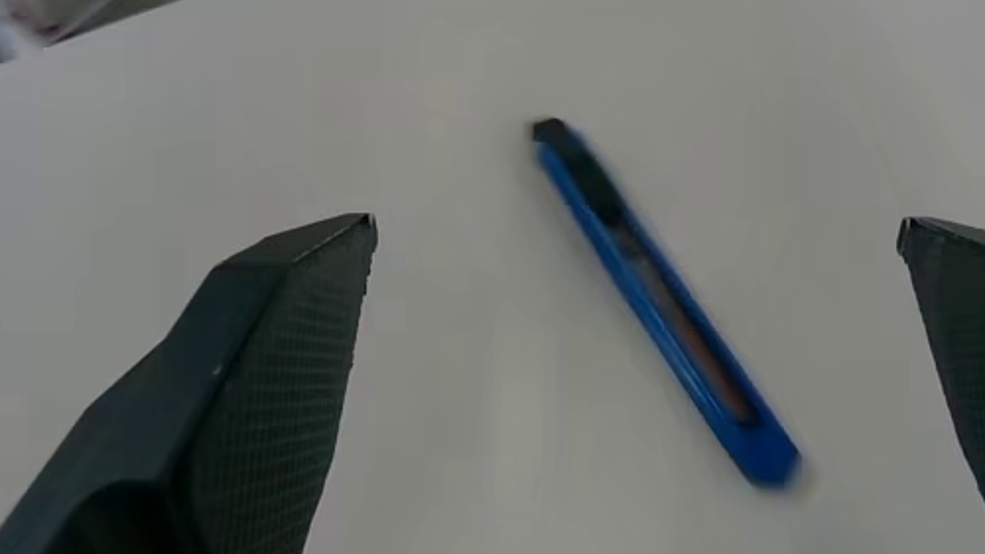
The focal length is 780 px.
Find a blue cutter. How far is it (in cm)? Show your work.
Location: (664, 302)
Opposite edges: (638, 319), (684, 287)
Apparent size = sqrt((684 - 638)^2 + (319 - 287)^2) = 56 px
Physical size ≈ 1.4 cm
Depth = focal length * physical size / apparent size = 780 * 1.4 / 56 = 19.5 cm
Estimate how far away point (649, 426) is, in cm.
17.6
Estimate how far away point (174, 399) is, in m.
0.060
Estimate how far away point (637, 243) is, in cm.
20.8
